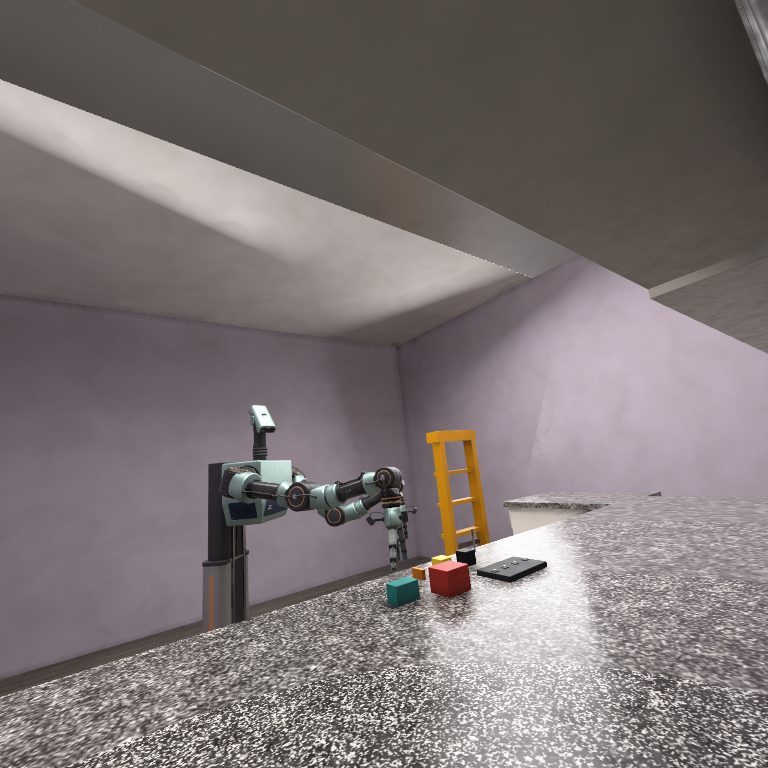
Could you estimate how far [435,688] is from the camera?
0.63m

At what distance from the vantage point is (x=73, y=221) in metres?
2.53

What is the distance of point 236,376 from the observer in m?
4.35

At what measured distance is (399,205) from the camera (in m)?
0.69

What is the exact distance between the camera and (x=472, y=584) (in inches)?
44.51

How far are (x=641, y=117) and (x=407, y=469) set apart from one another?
533.1cm

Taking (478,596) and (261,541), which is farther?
(261,541)

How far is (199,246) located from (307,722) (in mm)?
3146

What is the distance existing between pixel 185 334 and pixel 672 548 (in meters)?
4.43

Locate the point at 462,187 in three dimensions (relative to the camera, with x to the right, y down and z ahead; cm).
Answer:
(9.7, -24.3, 46.0)

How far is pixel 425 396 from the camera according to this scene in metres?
5.32

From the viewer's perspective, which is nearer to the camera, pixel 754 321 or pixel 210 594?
pixel 754 321

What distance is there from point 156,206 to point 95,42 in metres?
2.54

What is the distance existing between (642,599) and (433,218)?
1.01 m

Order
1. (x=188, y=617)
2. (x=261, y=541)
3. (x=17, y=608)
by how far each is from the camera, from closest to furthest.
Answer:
(x=17, y=608) → (x=188, y=617) → (x=261, y=541)

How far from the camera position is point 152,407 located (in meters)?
3.79

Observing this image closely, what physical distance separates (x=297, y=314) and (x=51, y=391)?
239.1cm

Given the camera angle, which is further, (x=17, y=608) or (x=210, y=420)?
(x=210, y=420)

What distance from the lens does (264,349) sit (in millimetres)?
4631

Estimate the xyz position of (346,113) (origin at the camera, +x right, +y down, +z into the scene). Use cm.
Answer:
(-3.5, -25.4, 34.9)

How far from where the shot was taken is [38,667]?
9.606 feet

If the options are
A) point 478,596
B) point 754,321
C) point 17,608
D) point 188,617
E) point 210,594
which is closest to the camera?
point 478,596

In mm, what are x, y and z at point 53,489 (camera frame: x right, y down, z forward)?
(-2855, 911, 3216)
